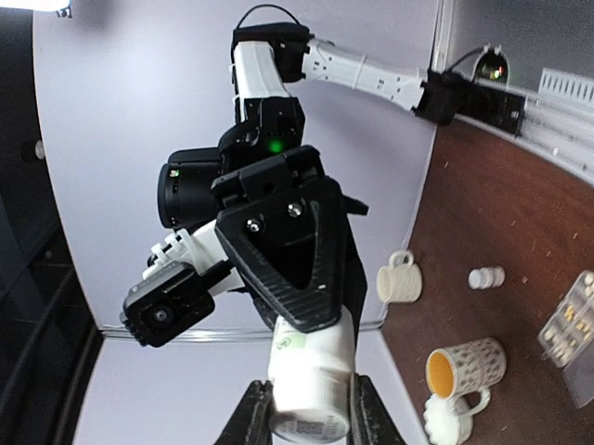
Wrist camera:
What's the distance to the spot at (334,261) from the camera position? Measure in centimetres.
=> Approximately 11.5 centimetres.
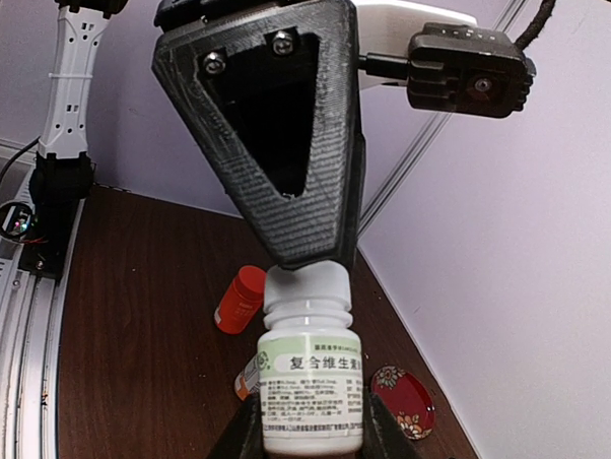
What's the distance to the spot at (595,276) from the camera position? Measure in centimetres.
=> Approximately 47.9 centimetres.
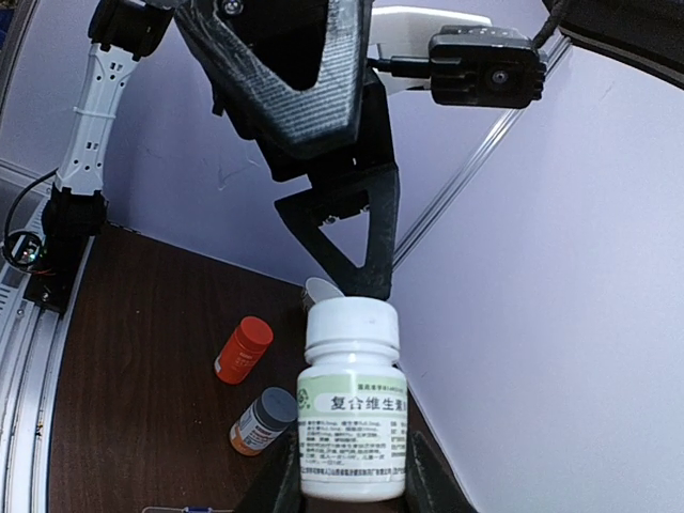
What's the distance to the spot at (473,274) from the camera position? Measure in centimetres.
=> Approximately 81.3 centimetres.
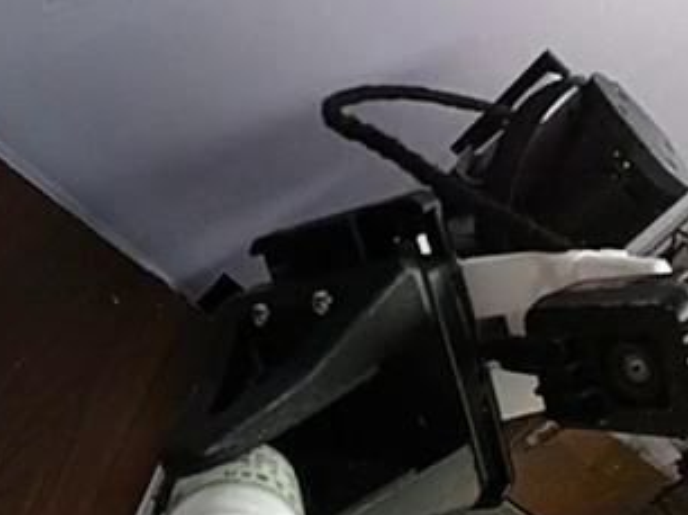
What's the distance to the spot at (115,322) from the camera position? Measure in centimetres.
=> Approximately 67.8 centimetres.
